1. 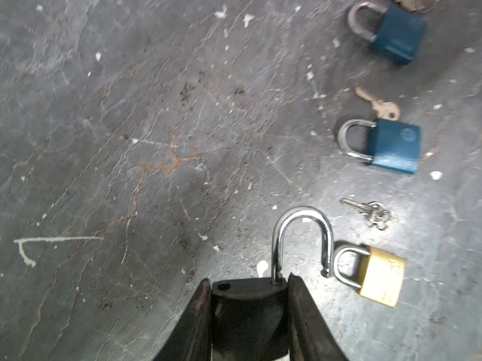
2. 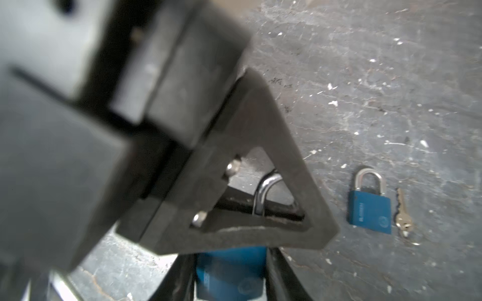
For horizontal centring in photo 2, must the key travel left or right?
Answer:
left
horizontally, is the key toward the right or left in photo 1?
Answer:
right
